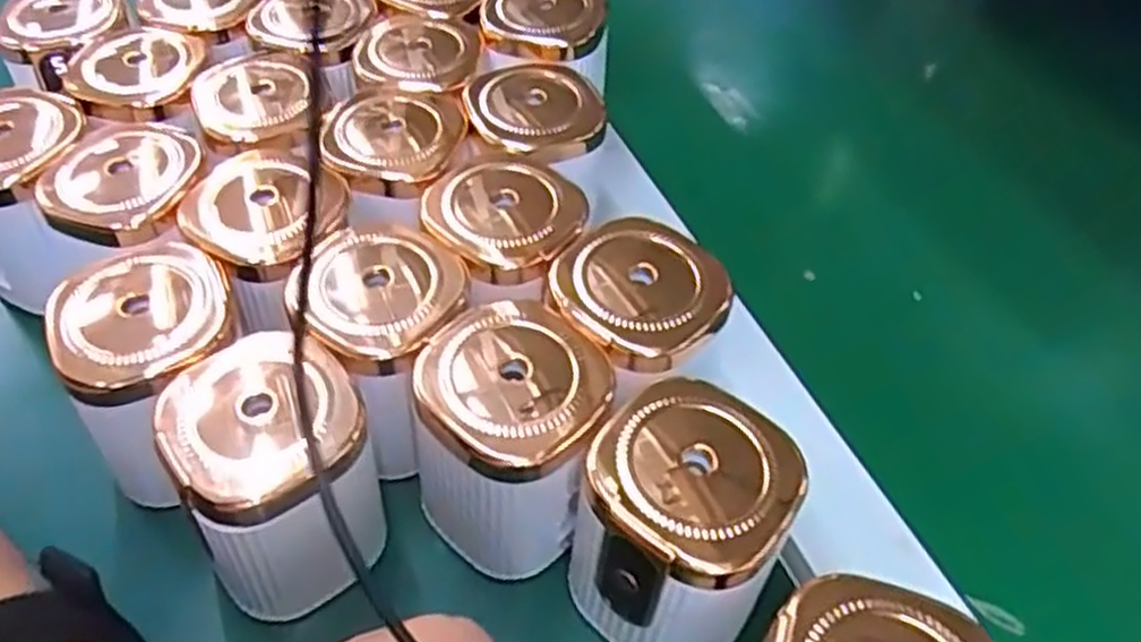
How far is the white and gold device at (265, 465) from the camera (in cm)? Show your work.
Opposite edges: (222, 348), (340, 595)
True span ~ 8.6 cm
Span in pixels = sqrt((340 - 222)**2 + (595 - 348)**2) = 274 px
Focal length ~ 890 px
Distance = focal length * true span / span in pixels = 890 * 8.6 / 274 = 27.9 cm
